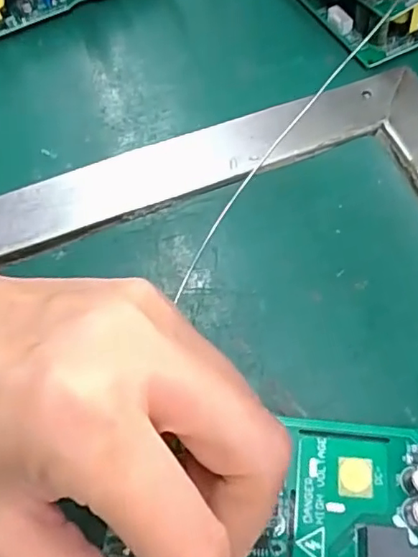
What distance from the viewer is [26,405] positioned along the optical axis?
129 mm

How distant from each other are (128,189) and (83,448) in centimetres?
15.2

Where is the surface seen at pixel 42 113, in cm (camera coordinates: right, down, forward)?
(-8.4, -8.4, 28.9)

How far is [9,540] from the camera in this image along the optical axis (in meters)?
0.149

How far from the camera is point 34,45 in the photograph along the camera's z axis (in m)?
0.312

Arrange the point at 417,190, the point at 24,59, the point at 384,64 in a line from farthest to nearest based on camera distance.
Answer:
1. the point at 24,59
2. the point at 384,64
3. the point at 417,190

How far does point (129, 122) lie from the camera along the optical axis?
0.282 meters

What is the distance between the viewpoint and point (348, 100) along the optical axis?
10.60 inches

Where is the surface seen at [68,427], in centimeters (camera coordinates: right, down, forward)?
(-2.8, 3.0, 12.6)

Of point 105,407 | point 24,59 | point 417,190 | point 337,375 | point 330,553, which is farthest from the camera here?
point 24,59

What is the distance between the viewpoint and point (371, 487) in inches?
7.86

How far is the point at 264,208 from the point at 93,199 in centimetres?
7.6

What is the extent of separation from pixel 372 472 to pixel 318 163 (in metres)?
0.132

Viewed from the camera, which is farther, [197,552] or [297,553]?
[297,553]

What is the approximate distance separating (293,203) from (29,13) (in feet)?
0.627

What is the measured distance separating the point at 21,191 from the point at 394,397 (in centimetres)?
18.0

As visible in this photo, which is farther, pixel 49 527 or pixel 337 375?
pixel 337 375

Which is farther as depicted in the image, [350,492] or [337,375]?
[337,375]

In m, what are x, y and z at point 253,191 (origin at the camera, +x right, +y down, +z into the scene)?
(0.020, -0.040, 0.256)

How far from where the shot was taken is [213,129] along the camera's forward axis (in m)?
0.268

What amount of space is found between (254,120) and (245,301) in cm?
9.2

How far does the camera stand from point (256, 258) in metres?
0.244

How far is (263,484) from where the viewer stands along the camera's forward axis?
0.141 m
